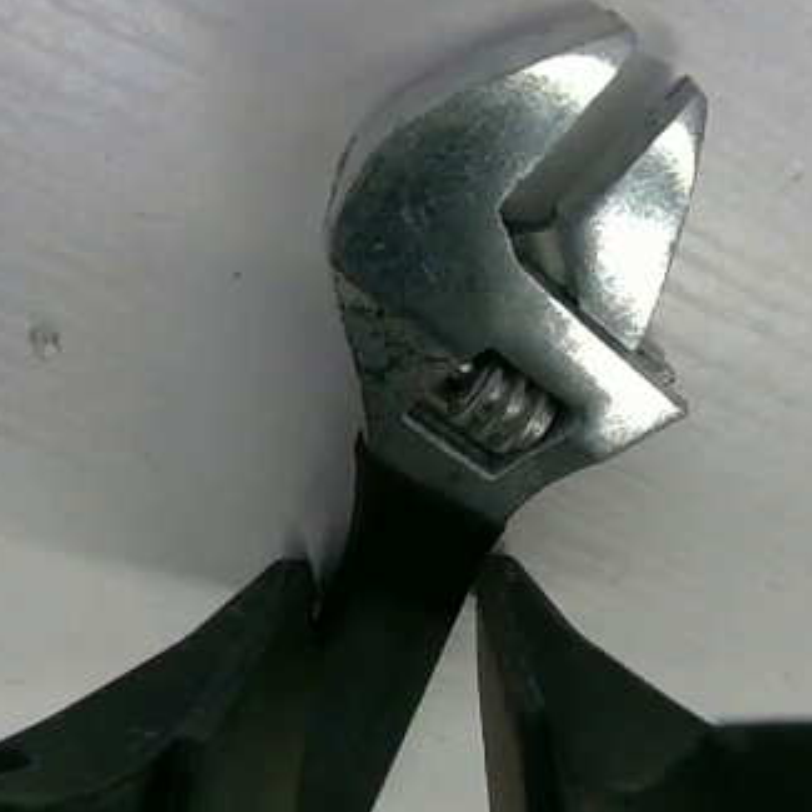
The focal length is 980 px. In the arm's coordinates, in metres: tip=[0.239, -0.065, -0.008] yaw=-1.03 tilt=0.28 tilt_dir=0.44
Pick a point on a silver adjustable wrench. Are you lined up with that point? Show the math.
Silver adjustable wrench: at (500, 278)
Spot straight below the gripper: (393, 572)
Offset right in the image ≈ 0.014 m
Offset up in the image ≈ 0.055 m
Image right, in the arm's axes = (cos(yaw), sin(yaw)) = (cos(-1.03), sin(-1.03)) = (0.515, -0.857)
Image up, in the arm's axes = (-sin(yaw), cos(yaw)) = (0.857, 0.515)
Move = offset right × image right + offset up × image up = 0.014 × (0.515, -0.857) + 0.055 × (0.857, 0.515) = (0.054, 0.016) m
New position = tip + move = (0.239, -0.065) + (0.054, 0.016) = (0.293, -0.049) m
Distance to move = √(0.054² + 0.016²) = 0.056 m
Lined up (within 0.02 m)? 0.056 ≥ 0.02, so no
